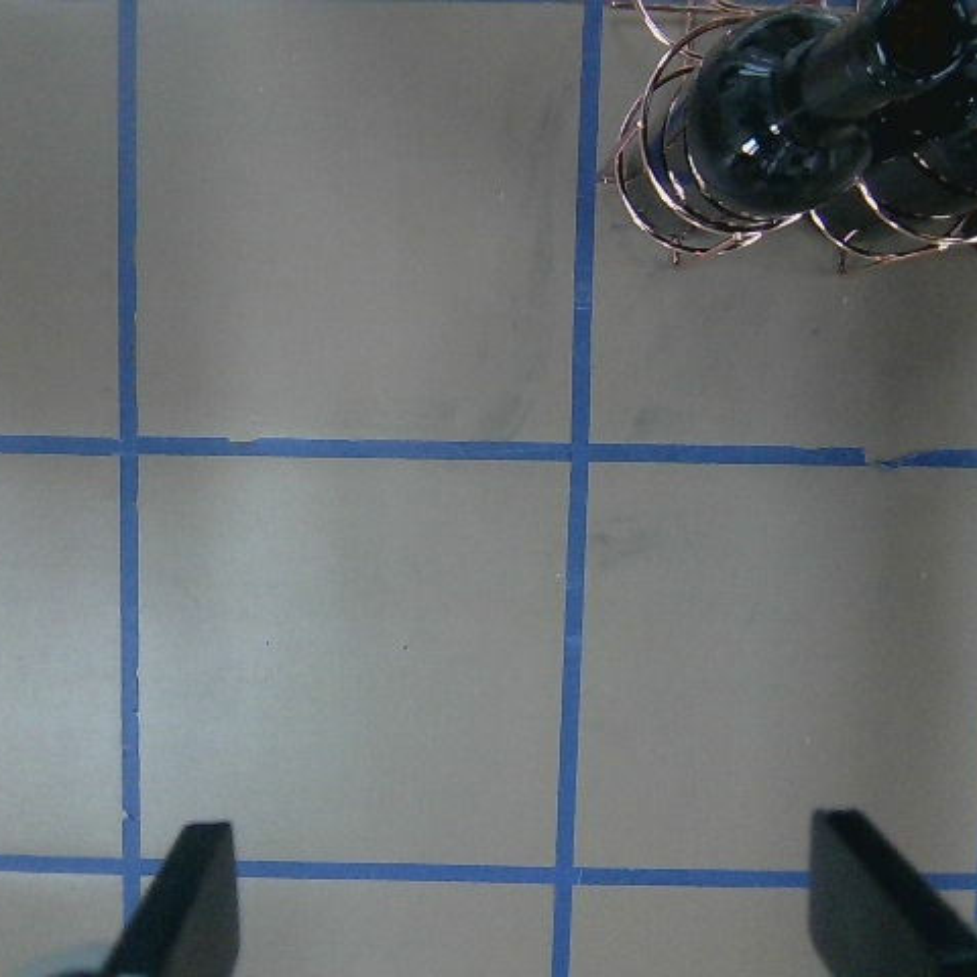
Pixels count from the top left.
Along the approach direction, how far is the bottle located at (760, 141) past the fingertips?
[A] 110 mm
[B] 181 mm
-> [B]
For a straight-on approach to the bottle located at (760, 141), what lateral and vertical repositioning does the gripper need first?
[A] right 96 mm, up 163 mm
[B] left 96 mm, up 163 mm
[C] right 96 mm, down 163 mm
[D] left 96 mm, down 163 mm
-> [A]
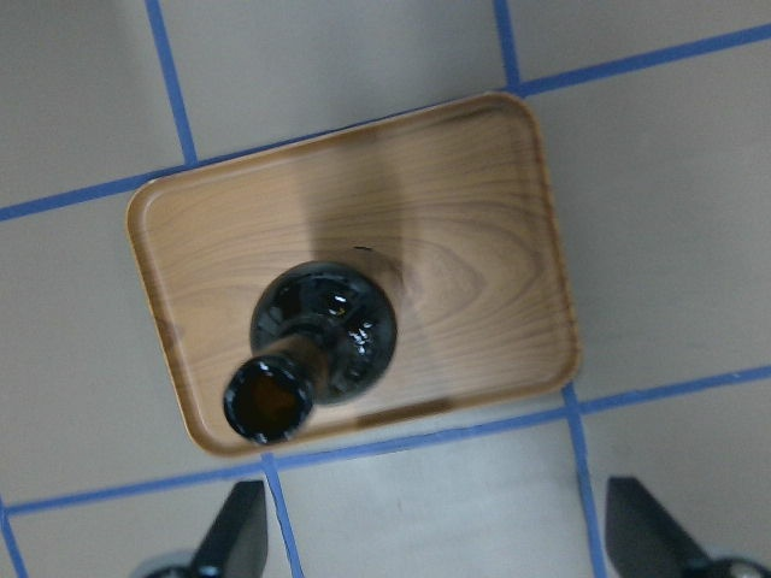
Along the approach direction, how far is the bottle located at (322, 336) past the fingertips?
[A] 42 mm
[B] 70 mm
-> [B]
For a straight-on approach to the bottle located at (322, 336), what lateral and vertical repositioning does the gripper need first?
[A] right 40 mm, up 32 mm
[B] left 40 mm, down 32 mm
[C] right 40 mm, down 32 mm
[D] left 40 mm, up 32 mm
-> [D]
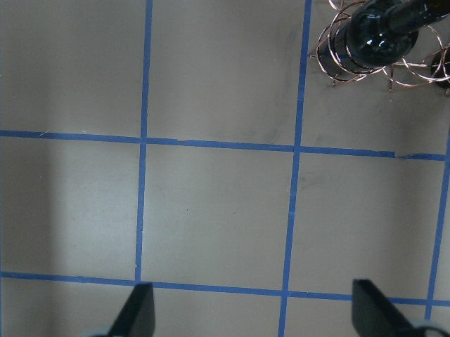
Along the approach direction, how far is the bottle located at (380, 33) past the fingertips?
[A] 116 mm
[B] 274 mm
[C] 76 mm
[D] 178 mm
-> [D]
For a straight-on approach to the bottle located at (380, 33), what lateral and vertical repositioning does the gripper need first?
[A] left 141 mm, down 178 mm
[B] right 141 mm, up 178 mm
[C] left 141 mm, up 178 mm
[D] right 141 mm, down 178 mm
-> [B]
